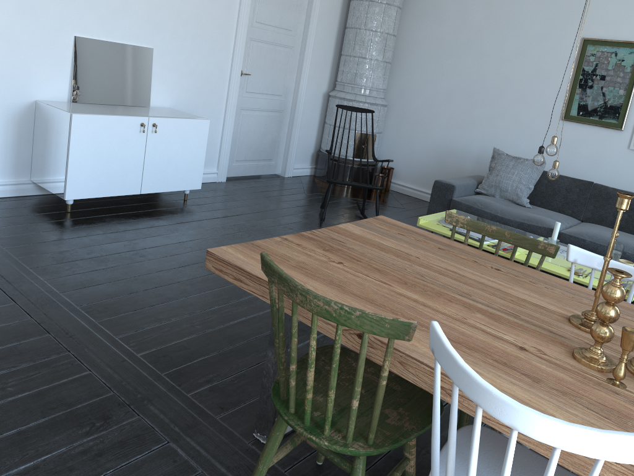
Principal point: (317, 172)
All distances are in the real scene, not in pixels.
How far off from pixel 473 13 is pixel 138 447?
548cm

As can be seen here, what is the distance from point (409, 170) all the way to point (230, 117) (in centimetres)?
232

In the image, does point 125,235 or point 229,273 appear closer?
point 229,273

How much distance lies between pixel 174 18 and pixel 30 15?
1.23 m

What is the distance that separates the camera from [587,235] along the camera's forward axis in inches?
172

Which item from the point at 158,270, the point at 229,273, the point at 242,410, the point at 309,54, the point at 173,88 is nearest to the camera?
the point at 229,273

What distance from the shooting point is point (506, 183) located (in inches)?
202

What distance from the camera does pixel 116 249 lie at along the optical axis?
3423mm

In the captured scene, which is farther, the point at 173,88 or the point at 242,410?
the point at 173,88

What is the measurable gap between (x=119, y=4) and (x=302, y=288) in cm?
380

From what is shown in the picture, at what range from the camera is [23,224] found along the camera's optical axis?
141 inches

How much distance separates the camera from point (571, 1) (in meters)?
5.37

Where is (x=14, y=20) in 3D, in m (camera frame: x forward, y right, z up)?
(3.80, -2.11, 1.06)

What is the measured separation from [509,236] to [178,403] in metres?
1.44

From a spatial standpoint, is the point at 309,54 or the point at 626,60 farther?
the point at 309,54

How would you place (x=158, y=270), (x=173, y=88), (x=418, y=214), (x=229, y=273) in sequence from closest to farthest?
(x=229, y=273), (x=158, y=270), (x=173, y=88), (x=418, y=214)

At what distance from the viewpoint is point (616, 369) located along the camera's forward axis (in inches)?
50.5

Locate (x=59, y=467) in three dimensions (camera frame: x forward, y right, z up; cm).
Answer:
(167, -79, -90)

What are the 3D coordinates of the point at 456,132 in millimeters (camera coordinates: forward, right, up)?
(6190, 1585, 454)

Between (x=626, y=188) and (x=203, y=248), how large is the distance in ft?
13.1

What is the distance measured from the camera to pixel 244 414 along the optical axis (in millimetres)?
2069

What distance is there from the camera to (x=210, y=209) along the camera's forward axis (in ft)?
15.1

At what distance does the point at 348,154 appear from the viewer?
6387 millimetres
